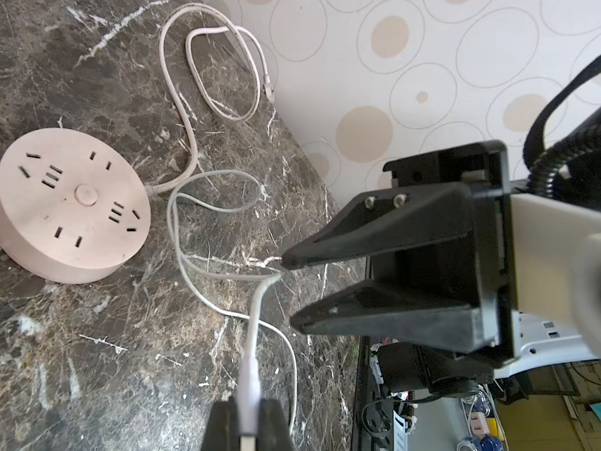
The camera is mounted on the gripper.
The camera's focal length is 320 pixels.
Q: is the surface at (295,393) further away than 20 centimeters from cam
Write 1 for yes and 0 for no.
A: 1
Q: checking depth order, the surface at (591,5) or the surface at (422,177) nearer the camera?
A: the surface at (422,177)
Q: How far does the surface at (346,122) lie from the point of view of this shot? (Unit: cm)
A: 65.8 centimeters
Q: Judge whether the surface at (219,231) lies more than 54 centimeters away from the camera. Write 1 for yes and 0 for no.
A: 0
